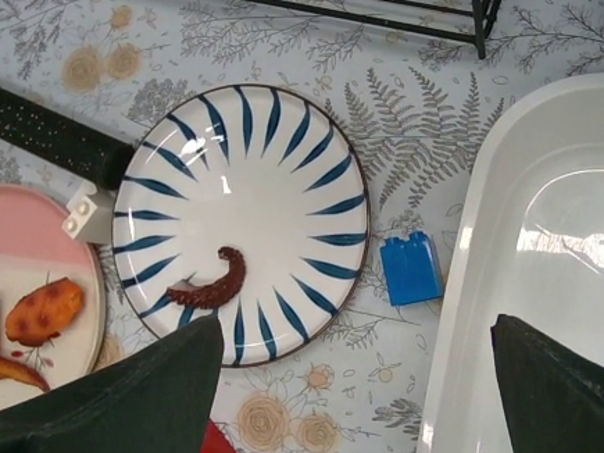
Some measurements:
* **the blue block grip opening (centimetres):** 3
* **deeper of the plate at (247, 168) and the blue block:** plate
